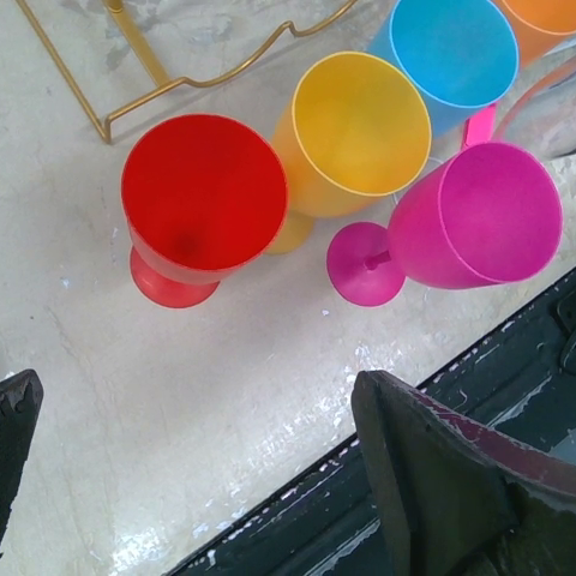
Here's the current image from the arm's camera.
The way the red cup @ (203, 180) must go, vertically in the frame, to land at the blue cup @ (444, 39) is up.
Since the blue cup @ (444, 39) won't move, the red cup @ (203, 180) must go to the right in the image to meet it.
